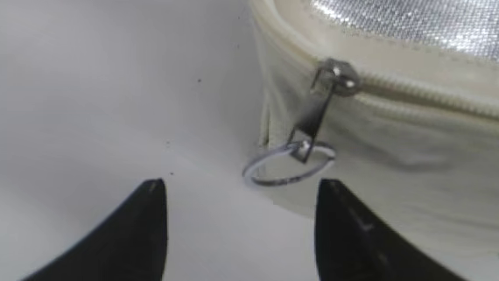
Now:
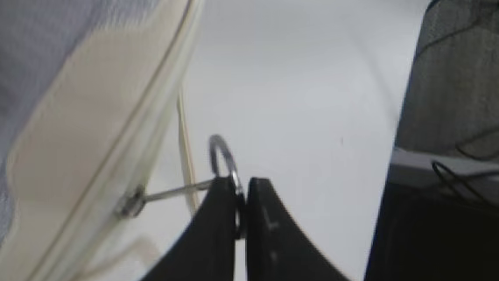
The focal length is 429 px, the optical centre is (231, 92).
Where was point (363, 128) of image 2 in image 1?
out of view
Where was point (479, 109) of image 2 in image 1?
out of view
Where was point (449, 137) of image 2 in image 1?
out of view
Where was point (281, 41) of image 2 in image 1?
out of view
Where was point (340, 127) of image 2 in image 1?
out of view
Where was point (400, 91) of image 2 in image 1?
out of view
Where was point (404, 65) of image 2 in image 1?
out of view
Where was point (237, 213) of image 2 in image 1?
on the gripper
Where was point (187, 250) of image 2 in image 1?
on the gripper
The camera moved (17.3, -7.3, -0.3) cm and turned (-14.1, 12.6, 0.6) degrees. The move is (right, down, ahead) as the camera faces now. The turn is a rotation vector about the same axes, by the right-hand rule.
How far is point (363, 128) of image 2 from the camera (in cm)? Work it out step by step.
Same point in image 1: out of view, so can't triangulate
Estimated depth ≈ 32.2 cm
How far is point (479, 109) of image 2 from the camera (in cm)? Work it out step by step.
Same point in image 1: out of view, so can't triangulate
Estimated depth ≈ 123.8 cm
